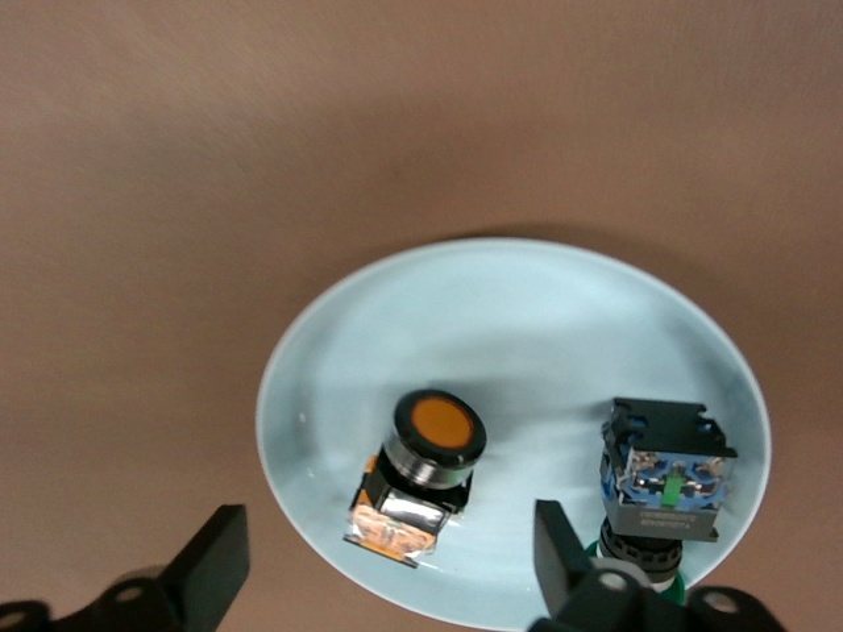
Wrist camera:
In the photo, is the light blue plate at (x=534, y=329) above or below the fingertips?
In the photo, the light blue plate at (x=534, y=329) is above the fingertips.
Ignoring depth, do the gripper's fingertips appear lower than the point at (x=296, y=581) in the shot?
Nope.
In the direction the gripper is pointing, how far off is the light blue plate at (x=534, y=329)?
I'd say 14 mm.
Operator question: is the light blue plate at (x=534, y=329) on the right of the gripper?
yep
